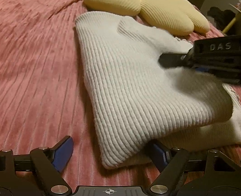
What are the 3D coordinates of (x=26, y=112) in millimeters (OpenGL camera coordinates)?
(-100, -15, -161)

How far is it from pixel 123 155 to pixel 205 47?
0.123 metres

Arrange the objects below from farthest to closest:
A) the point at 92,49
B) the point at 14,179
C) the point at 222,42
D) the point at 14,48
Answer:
the point at 14,48, the point at 92,49, the point at 222,42, the point at 14,179

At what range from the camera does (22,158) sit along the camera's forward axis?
82 millimetres

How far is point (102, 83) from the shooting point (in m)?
0.158

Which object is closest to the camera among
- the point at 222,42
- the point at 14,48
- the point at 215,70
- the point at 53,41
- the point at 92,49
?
the point at 222,42

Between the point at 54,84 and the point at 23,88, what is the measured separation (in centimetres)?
4.1

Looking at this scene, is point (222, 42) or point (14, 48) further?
point (14, 48)

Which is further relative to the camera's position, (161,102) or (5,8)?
(5,8)

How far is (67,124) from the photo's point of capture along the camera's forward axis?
16.6cm

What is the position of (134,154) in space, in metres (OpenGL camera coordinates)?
(0.011, -0.045, -0.130)

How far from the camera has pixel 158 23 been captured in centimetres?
39.5

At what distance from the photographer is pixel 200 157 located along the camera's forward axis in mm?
89

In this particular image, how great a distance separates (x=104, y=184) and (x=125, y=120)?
0.060 m

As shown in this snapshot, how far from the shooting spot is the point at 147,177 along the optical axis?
14.7cm

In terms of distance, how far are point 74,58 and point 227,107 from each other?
21.0 centimetres

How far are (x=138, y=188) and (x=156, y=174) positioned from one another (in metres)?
0.099

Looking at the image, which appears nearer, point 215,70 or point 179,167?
point 179,167

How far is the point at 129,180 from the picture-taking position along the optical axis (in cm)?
14.1

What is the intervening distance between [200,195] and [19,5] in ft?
1.576

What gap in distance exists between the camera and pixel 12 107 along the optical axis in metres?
0.159

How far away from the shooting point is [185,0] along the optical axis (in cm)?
59.7

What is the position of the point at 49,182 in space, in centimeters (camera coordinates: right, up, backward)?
(-3.1, -3.7, -6.3)
